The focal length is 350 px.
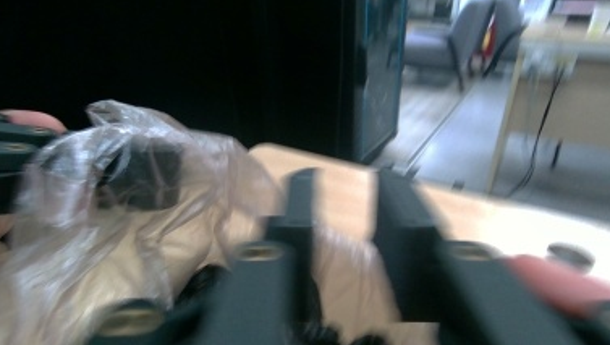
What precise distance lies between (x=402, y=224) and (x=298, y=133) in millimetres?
1598

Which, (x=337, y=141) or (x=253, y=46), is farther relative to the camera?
(x=337, y=141)

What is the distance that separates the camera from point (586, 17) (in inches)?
55.79

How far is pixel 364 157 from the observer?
6.041 feet

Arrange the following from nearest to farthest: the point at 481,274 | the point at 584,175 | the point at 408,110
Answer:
the point at 481,274 < the point at 584,175 < the point at 408,110

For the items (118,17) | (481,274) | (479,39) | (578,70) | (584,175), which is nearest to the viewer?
(481,274)

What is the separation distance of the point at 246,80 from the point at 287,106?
21.7 centimetres

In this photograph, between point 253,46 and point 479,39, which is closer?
point 253,46

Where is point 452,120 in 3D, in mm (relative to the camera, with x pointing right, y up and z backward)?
(1074, 377, -2524)

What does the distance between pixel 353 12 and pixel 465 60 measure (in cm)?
218.1

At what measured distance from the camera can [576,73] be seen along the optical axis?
1.270 m

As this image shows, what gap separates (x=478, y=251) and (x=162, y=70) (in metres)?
1.304

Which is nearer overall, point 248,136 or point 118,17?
point 118,17

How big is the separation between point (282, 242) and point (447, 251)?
34mm

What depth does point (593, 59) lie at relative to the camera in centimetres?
122.8

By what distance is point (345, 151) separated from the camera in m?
1.634

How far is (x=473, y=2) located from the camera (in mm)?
2929

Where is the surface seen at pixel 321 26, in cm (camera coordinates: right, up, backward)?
(6.6, 57.8, -139.9)

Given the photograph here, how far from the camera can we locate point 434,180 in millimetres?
1815

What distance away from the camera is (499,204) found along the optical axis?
20.19 inches

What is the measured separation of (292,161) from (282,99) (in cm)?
100.1

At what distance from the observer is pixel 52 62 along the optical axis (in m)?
0.916

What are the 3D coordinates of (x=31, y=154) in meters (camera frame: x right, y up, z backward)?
(-0.074, 0.005, -0.097)
